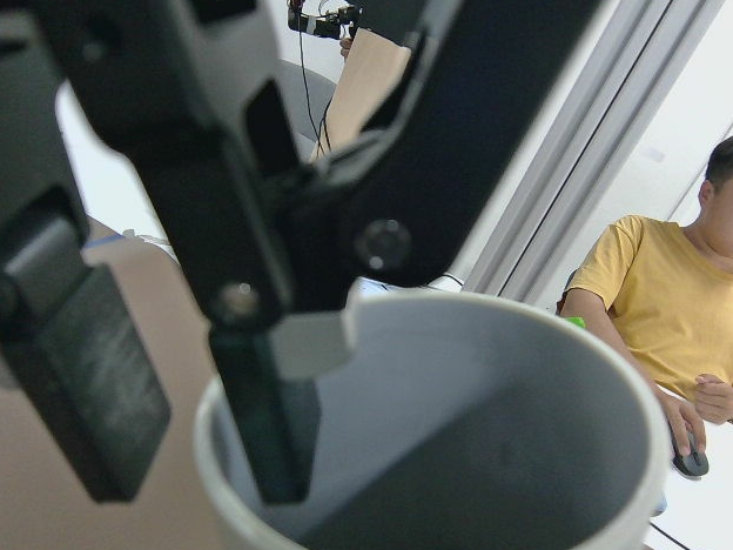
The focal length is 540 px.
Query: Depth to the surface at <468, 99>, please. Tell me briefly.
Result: About 0.061 meters from the camera.
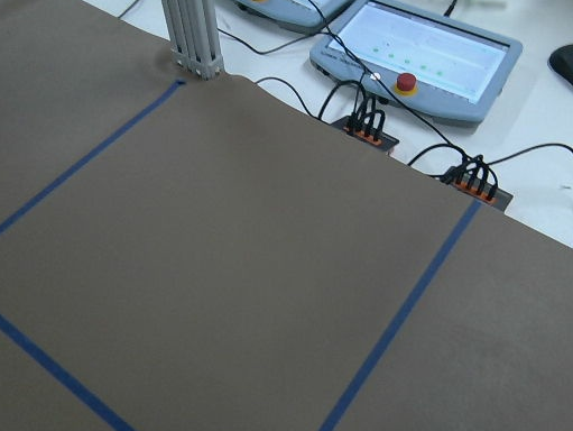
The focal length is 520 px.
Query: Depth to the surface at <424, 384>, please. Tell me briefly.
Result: About 0.456 meters from the camera.
